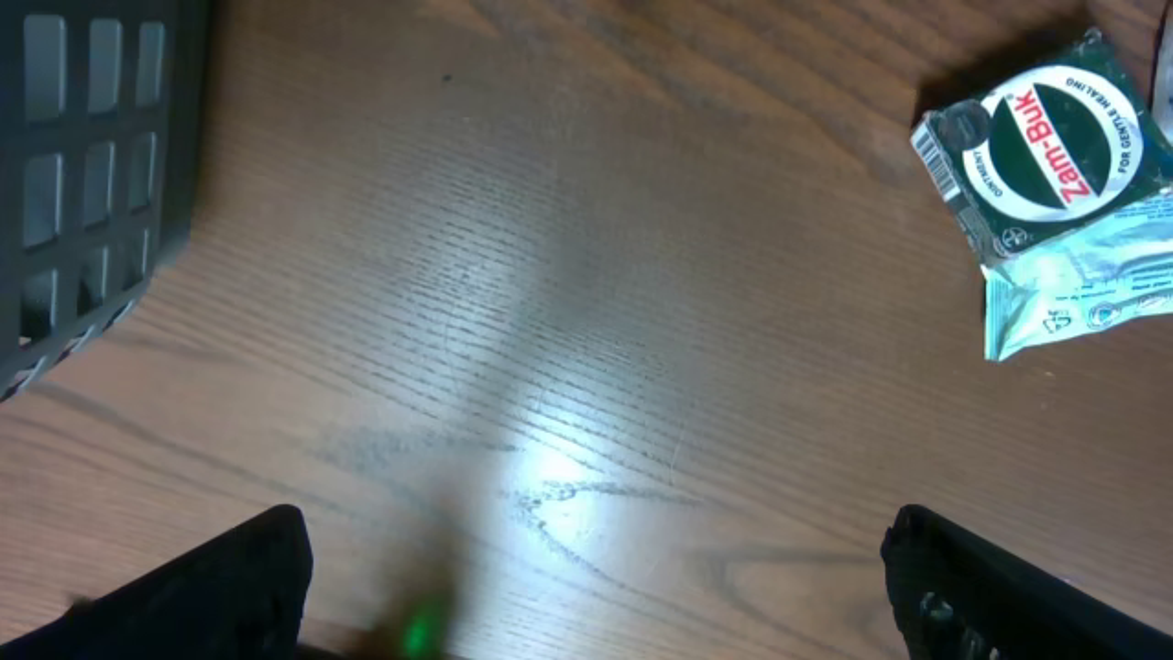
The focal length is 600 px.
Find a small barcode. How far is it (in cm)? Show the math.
Pixel: (926, 145)
Opposite edges: (918, 130), (952, 197)
Size in the image = √((952 - 918)² + (197 - 130)²) = 75 px
True size ≈ 2.9 cm
Distance = focal length · true size / size in the image = 600 · 2.9 / 75 = 23.2 cm
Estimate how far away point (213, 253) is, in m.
0.27
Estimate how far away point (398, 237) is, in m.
0.27
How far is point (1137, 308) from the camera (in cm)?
23.5
